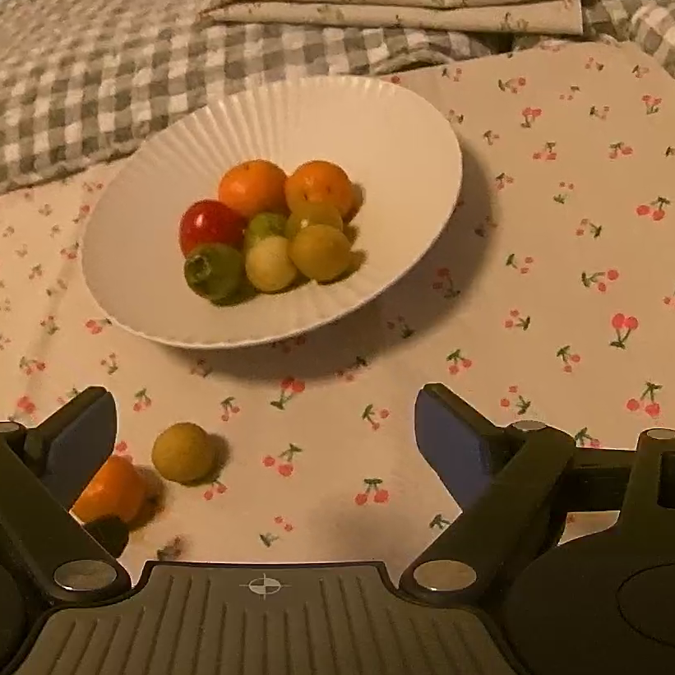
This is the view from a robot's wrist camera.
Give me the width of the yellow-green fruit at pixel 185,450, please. 2.7 centimeters
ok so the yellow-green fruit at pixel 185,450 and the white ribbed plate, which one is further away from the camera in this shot The white ribbed plate
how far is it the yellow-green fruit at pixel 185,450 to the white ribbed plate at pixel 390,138 20.6 centimeters
